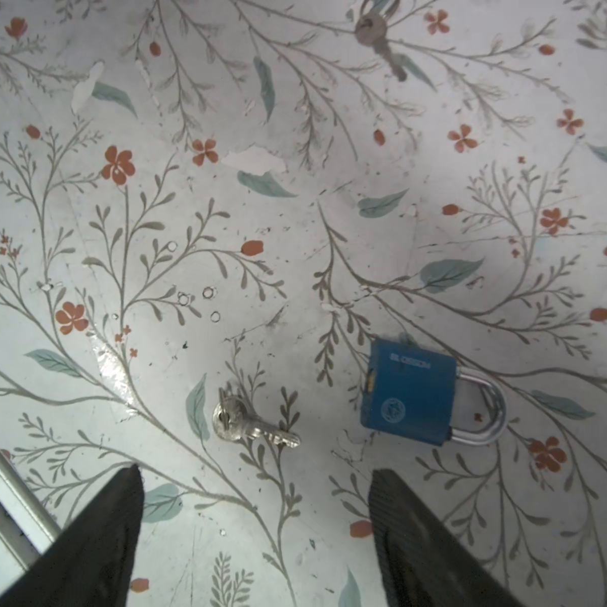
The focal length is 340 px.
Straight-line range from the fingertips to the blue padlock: 0.09 m.
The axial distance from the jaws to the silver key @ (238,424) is 0.06 m.
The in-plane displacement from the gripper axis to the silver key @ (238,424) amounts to 0.01 m left and 0.04 m down.
